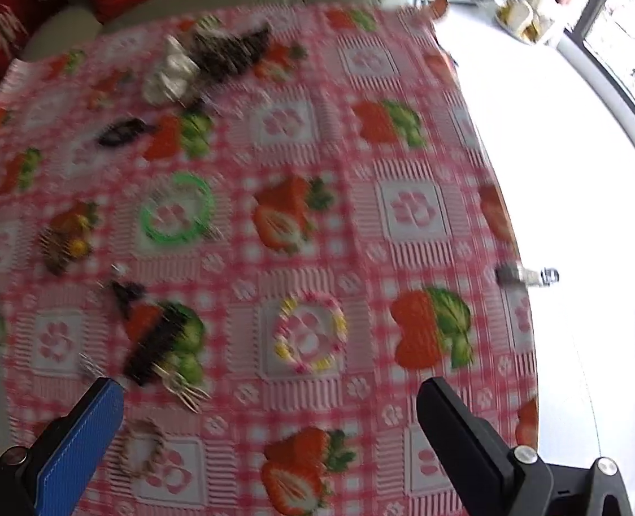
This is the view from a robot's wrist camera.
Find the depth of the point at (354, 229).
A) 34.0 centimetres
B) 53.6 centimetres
A) 34.0 centimetres
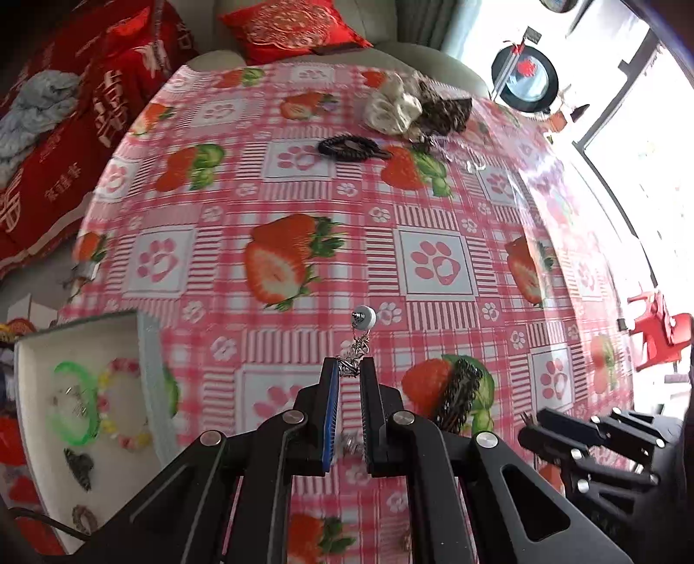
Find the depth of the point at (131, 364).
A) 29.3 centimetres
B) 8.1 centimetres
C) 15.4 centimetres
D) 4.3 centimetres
C) 15.4 centimetres
